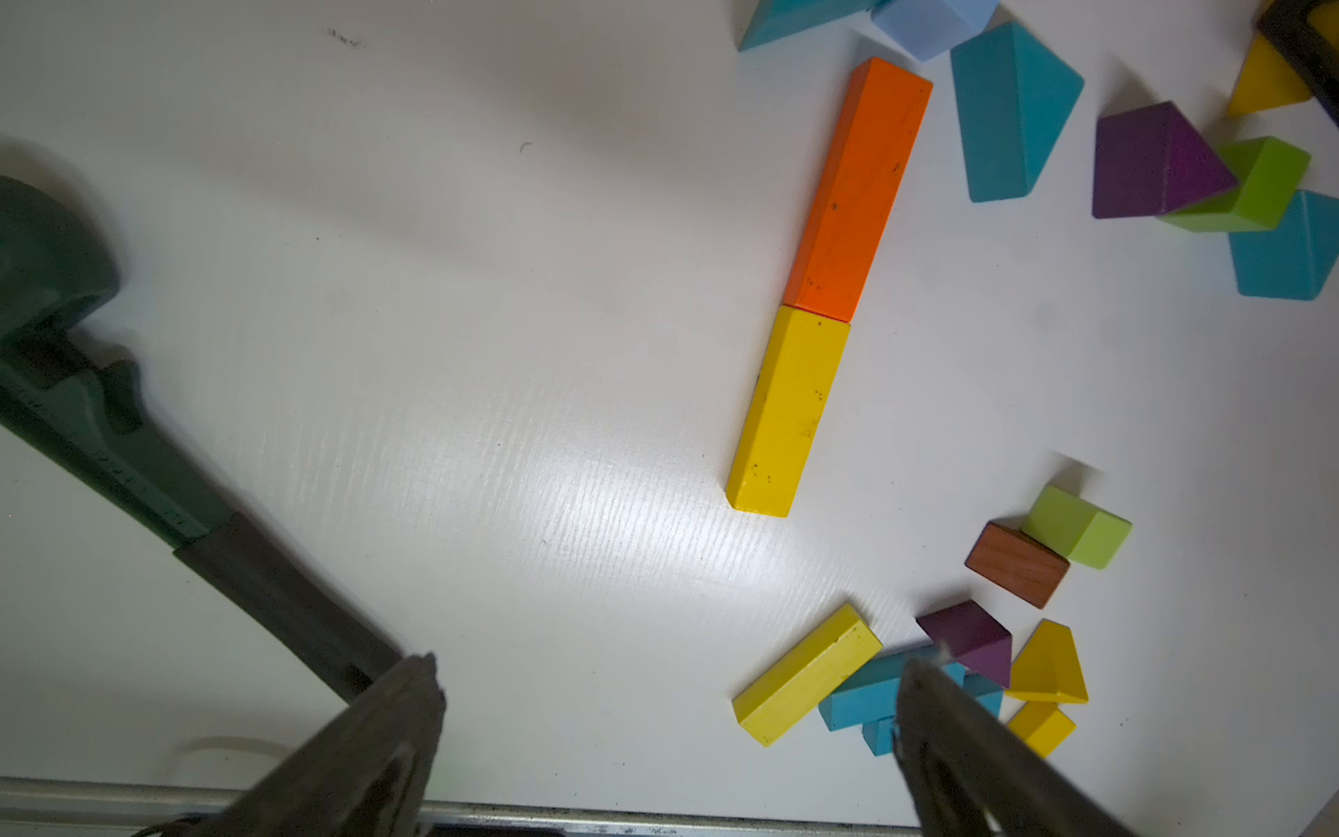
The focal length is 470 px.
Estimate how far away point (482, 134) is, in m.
0.170
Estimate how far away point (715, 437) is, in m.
0.222
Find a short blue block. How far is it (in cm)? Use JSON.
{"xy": [932, 33], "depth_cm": 17.3}
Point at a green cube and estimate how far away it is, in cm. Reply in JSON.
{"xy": [1076, 530], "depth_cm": 25.1}
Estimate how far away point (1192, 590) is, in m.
0.325
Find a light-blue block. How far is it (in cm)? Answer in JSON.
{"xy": [1015, 88], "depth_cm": 17.4}
